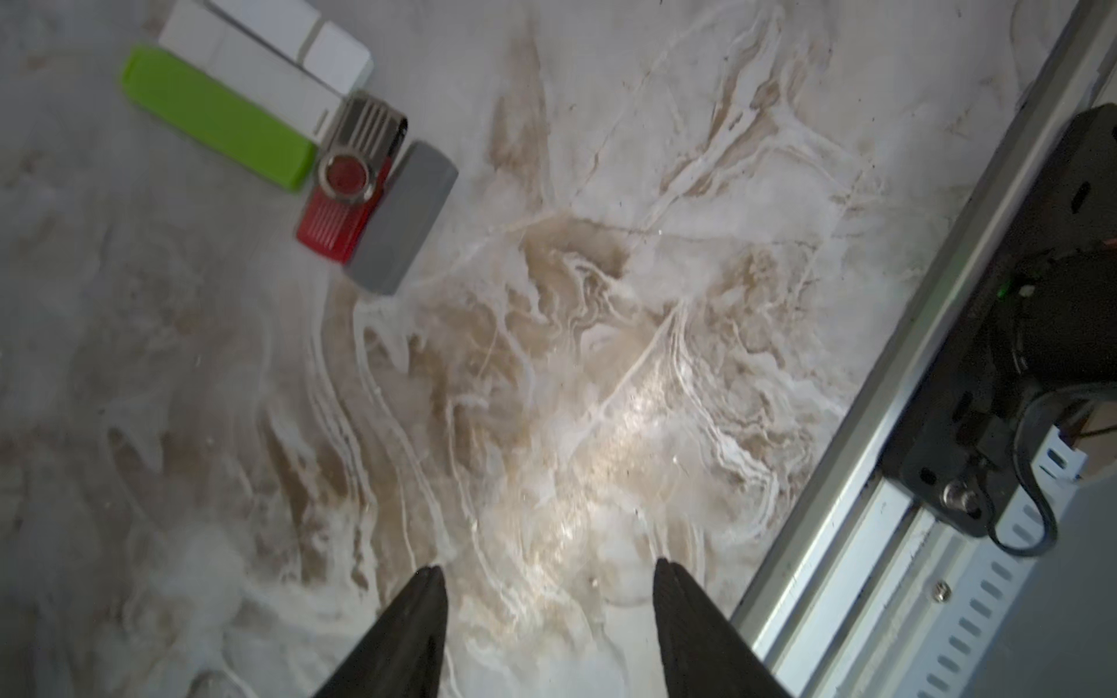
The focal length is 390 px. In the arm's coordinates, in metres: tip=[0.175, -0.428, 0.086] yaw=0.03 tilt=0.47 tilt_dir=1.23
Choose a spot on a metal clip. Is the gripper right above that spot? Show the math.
Metal clip: pixel (348, 181)
Spot straight below the gripper: (523, 482)
Offset right in the image ≈ -0.061 m
Offset up in the image ≈ 0.106 m
Image right, in the arm's axes = (cos(yaw), sin(yaw)) = (cos(0.03), sin(0.03)) = (1.000, 0.030)
Image up, in the arm's axes = (-sin(yaw), cos(yaw)) = (-0.030, 1.000)
Move = offset right * image right + offset up * image up = -0.061 * (1.000, 0.030) + 0.106 * (-0.030, 1.000) = (-0.064, 0.104) m
Goal = tip + move = (0.175, -0.428) + (-0.064, 0.104) = (0.111, -0.324) m
Length of the move = sqrt((-0.064)^2 + 0.104^2) = 0.122 m
Lined up (within 0.02 m)? 0.122 >= 0.02, so no
